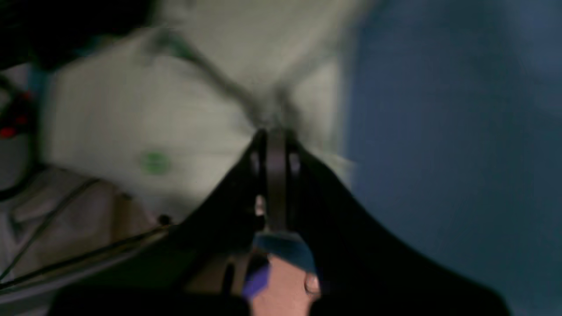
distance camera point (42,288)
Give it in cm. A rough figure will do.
19
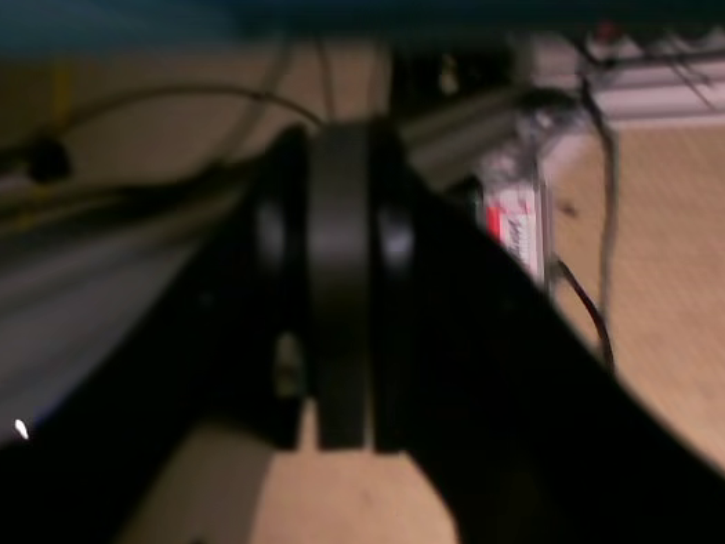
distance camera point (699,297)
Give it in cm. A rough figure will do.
79
